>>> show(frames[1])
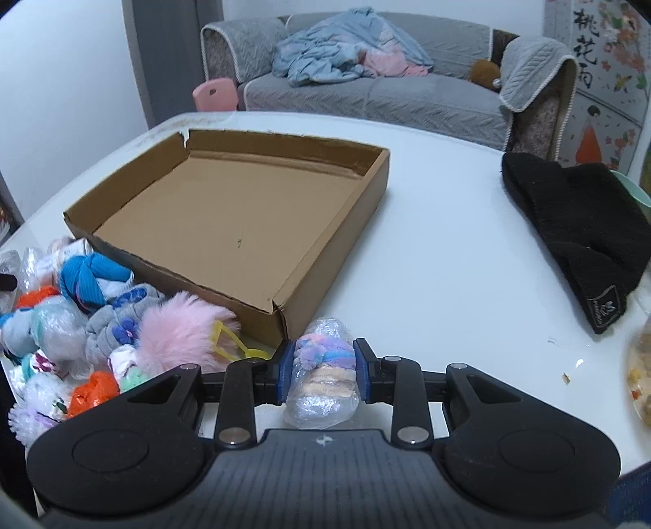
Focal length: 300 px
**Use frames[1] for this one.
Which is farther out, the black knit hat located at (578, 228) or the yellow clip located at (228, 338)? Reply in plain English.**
Of the pair the black knit hat located at (578, 228) and the yellow clip located at (228, 338), the one farther out is the black knit hat.

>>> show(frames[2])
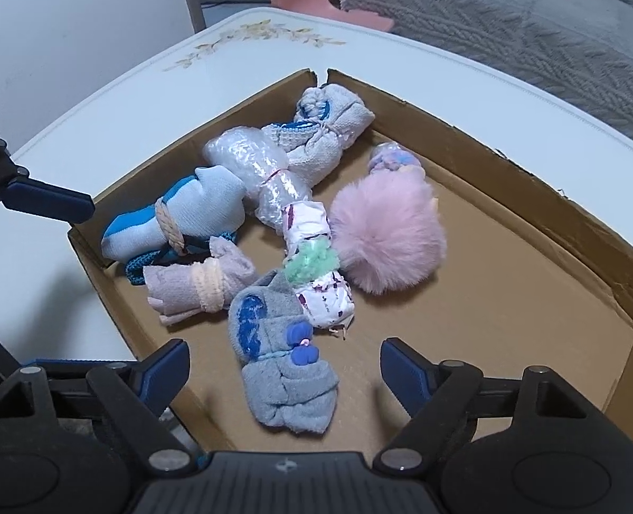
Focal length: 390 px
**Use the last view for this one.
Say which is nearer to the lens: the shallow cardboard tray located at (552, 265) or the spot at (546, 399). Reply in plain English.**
Depth-wise, of the shallow cardboard tray located at (552, 265) and the spot at (546, 399), the nearer is the spot at (546, 399).

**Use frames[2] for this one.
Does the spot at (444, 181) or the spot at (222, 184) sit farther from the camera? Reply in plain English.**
Of the spot at (444, 181) and the spot at (222, 184), the more distant from the viewpoint is the spot at (444, 181).

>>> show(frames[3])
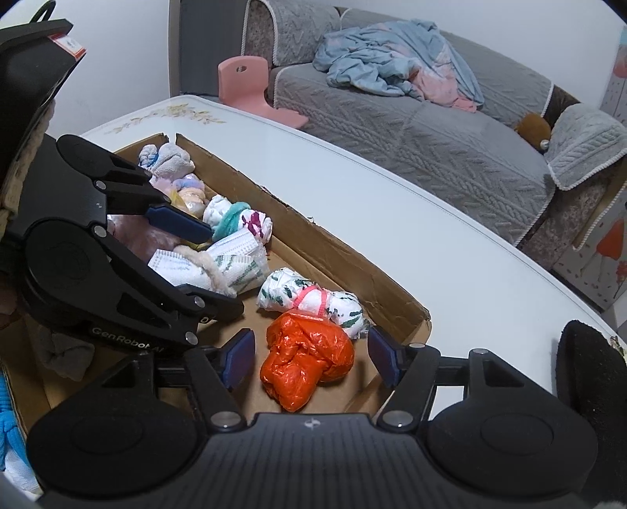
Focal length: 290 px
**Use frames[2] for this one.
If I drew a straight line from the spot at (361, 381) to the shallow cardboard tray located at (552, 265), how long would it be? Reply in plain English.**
The actual distance between the spot at (361, 381) and the shallow cardboard tray located at (552, 265) is close to 0.150 metres.

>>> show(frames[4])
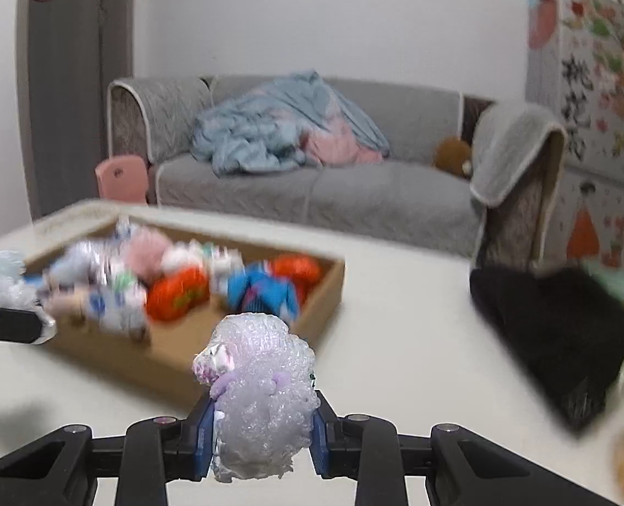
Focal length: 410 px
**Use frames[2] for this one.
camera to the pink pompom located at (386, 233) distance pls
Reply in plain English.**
Measured from the camera, the pink pompom located at (386, 233) is 0.202 metres away.

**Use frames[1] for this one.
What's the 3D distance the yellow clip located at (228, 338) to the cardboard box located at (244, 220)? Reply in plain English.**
The distance from the yellow clip located at (228, 338) to the cardboard box located at (244, 220) is 0.164 metres.

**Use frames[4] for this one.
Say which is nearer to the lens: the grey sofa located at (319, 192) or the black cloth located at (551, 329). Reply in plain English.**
In the comparison between the grey sofa located at (319, 192) and the black cloth located at (551, 329), the closer to the camera is the black cloth.

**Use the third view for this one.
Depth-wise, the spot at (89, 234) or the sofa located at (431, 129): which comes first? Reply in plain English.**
In the comparison between the spot at (89, 234) and the sofa located at (431, 129), the closer to the camera is the spot at (89, 234).

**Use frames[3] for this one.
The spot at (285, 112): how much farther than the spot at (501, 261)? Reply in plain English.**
The distance from the camera to the spot at (285, 112) exceeds that to the spot at (501, 261) by 0.804 metres.

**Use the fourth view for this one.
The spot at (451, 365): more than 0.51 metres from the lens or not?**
no

